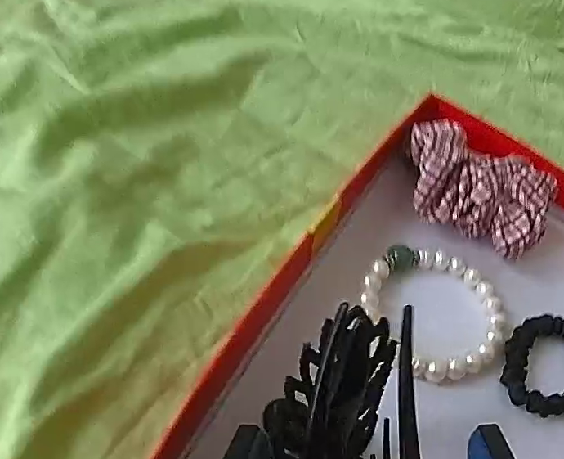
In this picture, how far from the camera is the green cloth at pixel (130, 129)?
244 mm
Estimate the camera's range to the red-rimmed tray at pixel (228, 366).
171 mm
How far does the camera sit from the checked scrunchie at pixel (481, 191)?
218 mm
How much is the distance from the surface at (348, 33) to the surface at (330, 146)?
119 mm
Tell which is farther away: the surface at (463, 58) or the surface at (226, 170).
The surface at (463, 58)
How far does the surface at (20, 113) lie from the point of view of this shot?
230 mm
